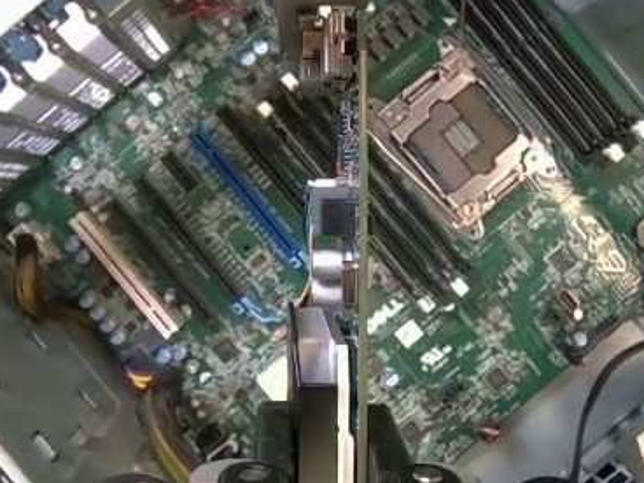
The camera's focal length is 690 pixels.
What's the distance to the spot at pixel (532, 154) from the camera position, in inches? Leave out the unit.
15.8
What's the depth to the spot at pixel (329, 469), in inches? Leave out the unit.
5.8
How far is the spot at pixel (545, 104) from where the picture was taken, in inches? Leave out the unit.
15.7
